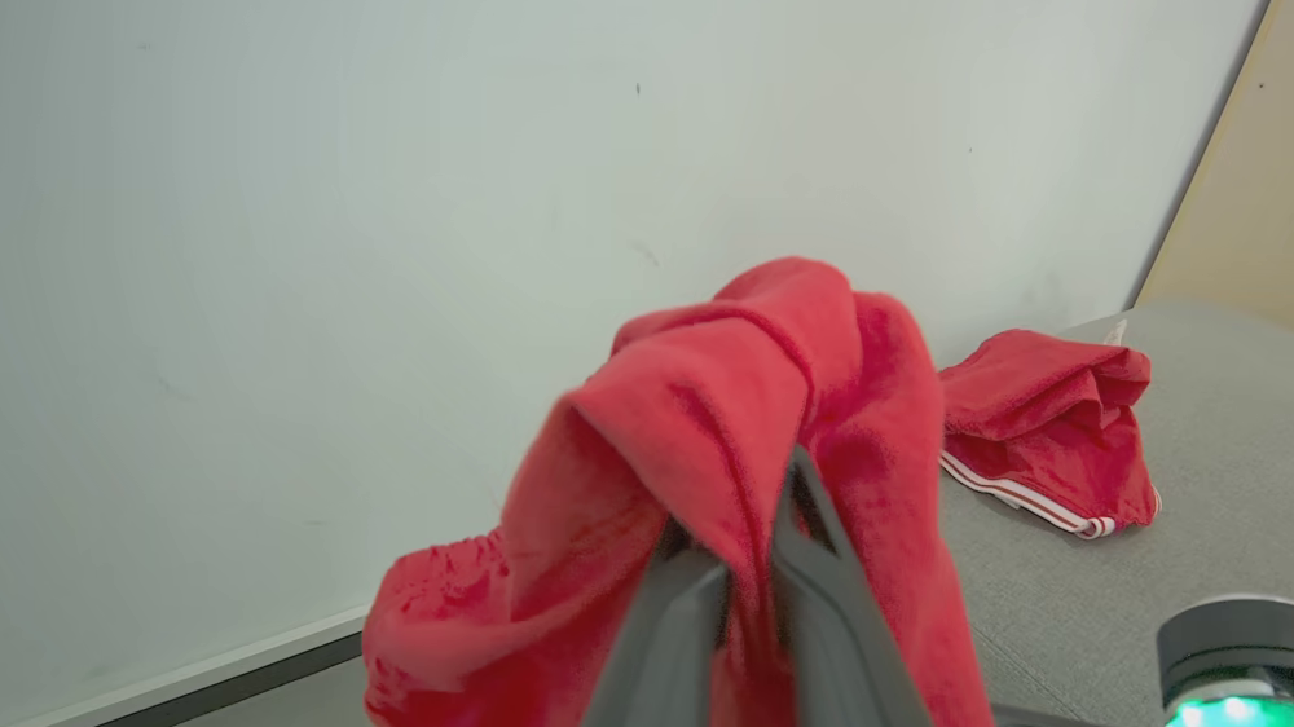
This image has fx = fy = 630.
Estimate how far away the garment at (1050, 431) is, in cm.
53.5
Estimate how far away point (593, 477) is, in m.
0.10
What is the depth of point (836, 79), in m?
0.73
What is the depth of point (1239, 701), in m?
0.14
